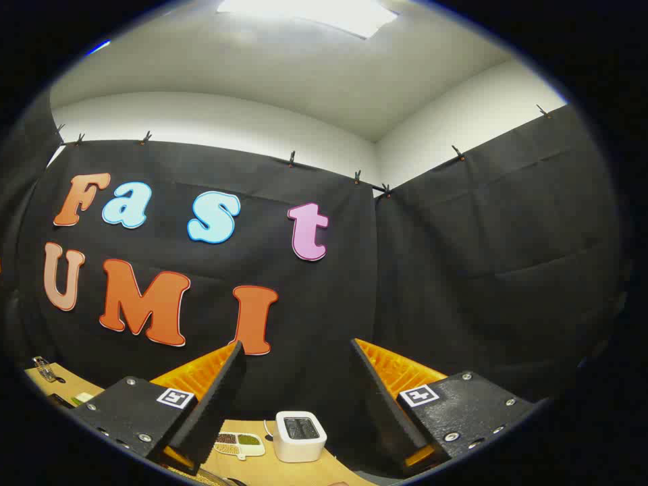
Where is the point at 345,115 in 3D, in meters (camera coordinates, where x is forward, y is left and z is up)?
(1.886, -0.278, 1.515)

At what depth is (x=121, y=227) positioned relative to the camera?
1.641 feet

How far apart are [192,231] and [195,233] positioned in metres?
0.012

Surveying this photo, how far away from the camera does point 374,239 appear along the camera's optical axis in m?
1.007

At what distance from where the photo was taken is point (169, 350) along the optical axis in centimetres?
47.5

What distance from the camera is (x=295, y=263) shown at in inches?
31.14

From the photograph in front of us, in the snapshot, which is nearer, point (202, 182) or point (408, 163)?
point (202, 182)

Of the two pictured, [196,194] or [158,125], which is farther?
[158,125]

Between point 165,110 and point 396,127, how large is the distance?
2.255 meters

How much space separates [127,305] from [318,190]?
0.940 meters

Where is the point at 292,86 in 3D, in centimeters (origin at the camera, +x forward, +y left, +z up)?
(150.7, 22.7, 169.0)

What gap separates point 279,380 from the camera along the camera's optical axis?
604 mm

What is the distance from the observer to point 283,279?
74.8 centimetres

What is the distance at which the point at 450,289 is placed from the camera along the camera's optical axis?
0.672 m

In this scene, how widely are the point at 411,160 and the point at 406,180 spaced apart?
22.6 cm

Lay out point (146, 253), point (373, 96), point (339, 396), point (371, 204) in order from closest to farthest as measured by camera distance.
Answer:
1. point (146, 253)
2. point (339, 396)
3. point (371, 204)
4. point (373, 96)

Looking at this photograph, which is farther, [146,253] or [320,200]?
[320,200]

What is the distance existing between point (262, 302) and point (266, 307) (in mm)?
24

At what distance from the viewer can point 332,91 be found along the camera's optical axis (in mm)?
1571

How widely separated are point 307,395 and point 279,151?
1.832 m

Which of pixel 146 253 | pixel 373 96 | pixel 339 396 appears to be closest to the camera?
pixel 146 253

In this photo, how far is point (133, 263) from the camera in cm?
49.8

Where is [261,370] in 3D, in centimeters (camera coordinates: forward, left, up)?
(59.1, 19.8, -49.3)
